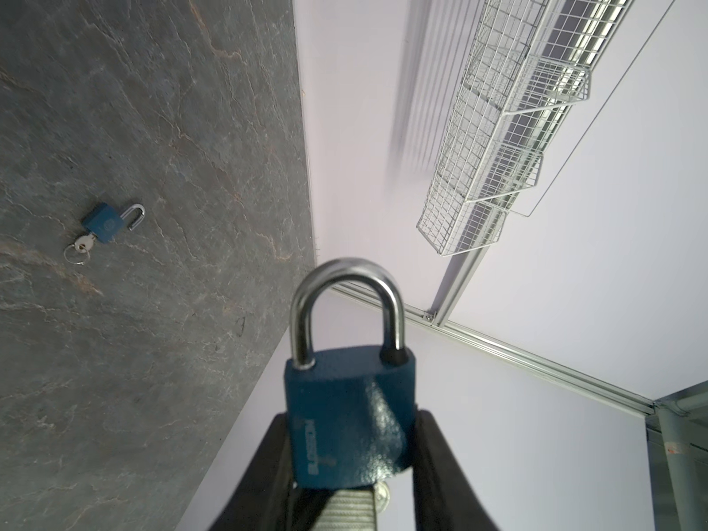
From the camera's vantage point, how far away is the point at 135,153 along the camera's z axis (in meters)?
0.270

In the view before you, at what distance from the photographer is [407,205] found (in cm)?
65.3

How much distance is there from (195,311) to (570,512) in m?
0.879

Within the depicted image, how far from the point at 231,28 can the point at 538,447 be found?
3.242ft

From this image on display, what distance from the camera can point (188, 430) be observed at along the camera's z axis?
19.85 inches

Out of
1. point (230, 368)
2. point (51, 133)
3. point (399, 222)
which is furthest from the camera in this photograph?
point (399, 222)

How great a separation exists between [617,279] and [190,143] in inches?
29.43

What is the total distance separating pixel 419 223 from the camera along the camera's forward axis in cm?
49.2

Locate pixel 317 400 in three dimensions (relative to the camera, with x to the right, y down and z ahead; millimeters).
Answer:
(-10, 33, 79)

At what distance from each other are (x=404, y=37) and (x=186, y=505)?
2.839 ft

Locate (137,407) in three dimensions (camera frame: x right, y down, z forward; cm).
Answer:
(-27.6, 16.9, 37.4)

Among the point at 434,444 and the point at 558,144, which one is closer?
the point at 434,444

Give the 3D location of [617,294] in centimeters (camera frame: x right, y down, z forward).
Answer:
(52.3, 5.4, 60.9)

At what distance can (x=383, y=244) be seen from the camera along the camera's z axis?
764 mm

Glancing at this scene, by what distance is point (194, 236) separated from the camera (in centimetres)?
37.3

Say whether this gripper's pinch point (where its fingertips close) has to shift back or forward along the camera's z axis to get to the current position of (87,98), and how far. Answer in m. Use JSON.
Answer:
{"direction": "forward", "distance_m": 0.127}

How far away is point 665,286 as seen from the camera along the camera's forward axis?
0.560 metres

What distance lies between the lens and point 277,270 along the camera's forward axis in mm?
640

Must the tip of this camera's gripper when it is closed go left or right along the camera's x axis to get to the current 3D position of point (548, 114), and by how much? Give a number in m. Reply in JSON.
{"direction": "right", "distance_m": 0.270}

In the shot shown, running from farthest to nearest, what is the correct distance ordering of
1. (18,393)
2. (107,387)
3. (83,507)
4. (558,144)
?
(558,144) → (83,507) → (107,387) → (18,393)

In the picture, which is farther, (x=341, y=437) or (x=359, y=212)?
(x=359, y=212)

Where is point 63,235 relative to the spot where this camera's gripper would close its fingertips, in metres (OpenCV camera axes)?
(-0.233, -0.073, 0.141)

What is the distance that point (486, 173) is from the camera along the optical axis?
52.2 centimetres

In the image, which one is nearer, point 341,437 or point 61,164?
point 341,437

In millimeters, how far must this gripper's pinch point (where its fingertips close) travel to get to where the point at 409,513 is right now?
734

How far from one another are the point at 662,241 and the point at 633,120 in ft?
0.739
